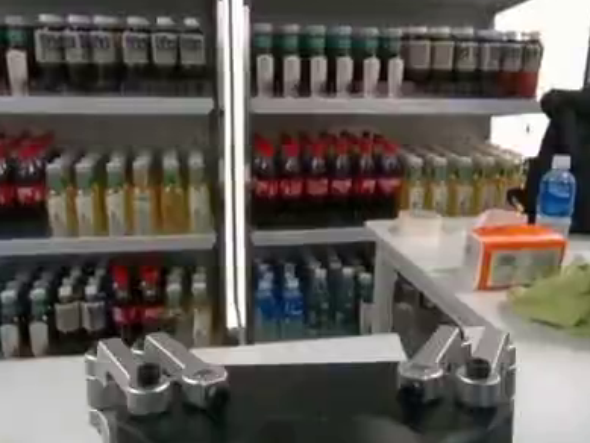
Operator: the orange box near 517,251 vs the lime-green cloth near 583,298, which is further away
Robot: The orange box is deeper.
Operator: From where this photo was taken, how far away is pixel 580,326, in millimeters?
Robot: 702mm, roughly.
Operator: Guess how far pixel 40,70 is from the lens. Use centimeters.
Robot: Its depth is about 126.5cm.
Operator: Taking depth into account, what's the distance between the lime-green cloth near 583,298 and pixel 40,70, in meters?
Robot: Straight line: 1.295m.
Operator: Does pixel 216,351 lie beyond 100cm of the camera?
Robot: No.
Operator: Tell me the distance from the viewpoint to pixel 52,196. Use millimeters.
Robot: 1281mm from the camera.
